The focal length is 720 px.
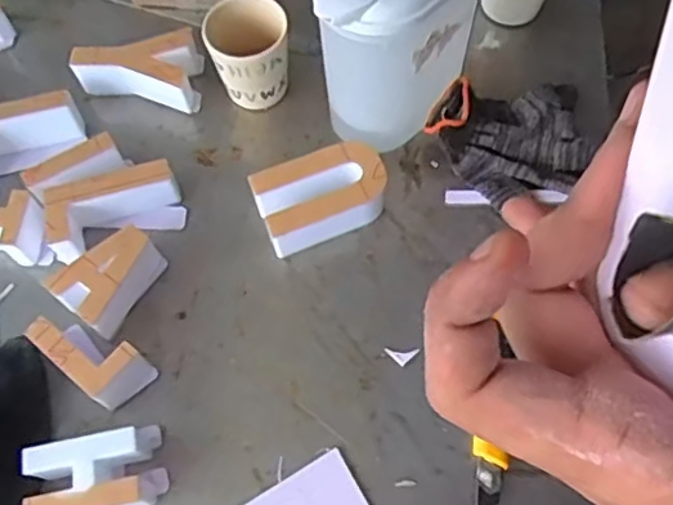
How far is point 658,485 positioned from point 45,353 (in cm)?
49.6

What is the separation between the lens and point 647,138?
0.548 ft

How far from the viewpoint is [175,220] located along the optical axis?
652 mm

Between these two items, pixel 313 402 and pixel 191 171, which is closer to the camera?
pixel 313 402

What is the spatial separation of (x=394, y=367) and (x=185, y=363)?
171mm

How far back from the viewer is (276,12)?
653mm

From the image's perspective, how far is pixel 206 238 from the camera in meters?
0.646

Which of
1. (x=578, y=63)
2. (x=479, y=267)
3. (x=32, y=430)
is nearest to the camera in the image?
(x=479, y=267)

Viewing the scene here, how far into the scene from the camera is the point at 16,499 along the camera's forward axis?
0.513 m

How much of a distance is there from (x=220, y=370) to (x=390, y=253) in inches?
6.93

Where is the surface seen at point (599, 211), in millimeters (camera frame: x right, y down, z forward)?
(65, -10, 179)

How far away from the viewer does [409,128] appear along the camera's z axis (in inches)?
25.72

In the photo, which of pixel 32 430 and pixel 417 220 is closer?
pixel 32 430

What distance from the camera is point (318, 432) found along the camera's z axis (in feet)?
1.846

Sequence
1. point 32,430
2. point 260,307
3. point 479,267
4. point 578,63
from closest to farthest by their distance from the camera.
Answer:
1. point 479,267
2. point 32,430
3. point 260,307
4. point 578,63

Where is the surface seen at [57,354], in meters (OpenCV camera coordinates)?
(-0.215, 0.079, 0.553)

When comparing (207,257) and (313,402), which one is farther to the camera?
(207,257)

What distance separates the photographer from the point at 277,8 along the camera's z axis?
65.0 cm

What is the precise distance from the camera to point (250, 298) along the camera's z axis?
0.616 meters

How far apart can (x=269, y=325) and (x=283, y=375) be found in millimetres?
46

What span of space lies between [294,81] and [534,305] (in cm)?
56.4

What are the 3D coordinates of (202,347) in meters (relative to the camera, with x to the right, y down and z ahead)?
(-0.111, 0.078, 0.596)

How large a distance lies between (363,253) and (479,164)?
0.134m
